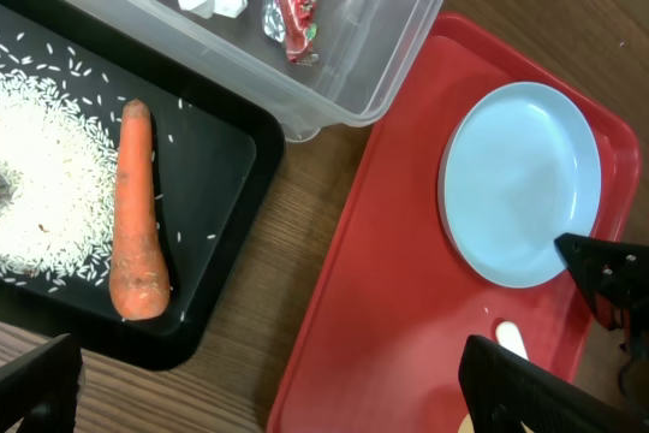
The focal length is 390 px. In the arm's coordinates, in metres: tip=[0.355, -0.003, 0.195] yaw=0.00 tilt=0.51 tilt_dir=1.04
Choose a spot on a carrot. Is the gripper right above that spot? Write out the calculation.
Carrot: pixel (138, 286)
Spot straight below the gripper: (198, 255)
Offset right in the picture ≈ -0.041 m
Offset up in the picture ≈ -0.015 m
Picture right, in the arm's axes = (cos(yaw), sin(yaw)) = (cos(0.00), sin(0.00)) = (1.000, 0.000)
Picture up, in the arm's axes = (-sin(yaw), cos(yaw)) = (0.000, 1.000)
Move = offset right * picture right + offset up * picture up = -0.041 * (1.000, 0.000) + (-0.015) * (0.000, 1.000) = (-0.041, -0.015) m
Goal = tip + move = (0.355, -0.003) + (-0.041, -0.015) = (0.314, -0.018) m
Length of the move = sqrt((-0.041)^2 + (-0.015)^2) = 0.044 m
Lined up (within 0.02 m)? 0.044 >= 0.02, so no
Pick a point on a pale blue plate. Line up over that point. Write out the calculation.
Pale blue plate: pixel (521, 160)
Spot straight below the gripper: (198, 255)
Offset right in the picture ≈ 0.301 m
Offset up in the picture ≈ 0.085 m
Picture right, in the arm's axes = (cos(yaw), sin(yaw)) = (cos(0.00), sin(0.00)) = (1.000, 0.000)
Picture up, in the arm's axes = (-sin(yaw), cos(yaw)) = (0.000, 1.000)
Move = offset right * picture right + offset up * picture up = 0.301 * (1.000, 0.000) + 0.085 * (0.000, 1.000) = (0.301, 0.085) m
Goal = tip + move = (0.355, -0.003) + (0.301, 0.085) = (0.656, 0.082) m
Length of the move = sqrt(0.301^2 + 0.085^2) = 0.313 m
Lined up before the move (within 0.02 m)? 0.313 >= 0.02, so no
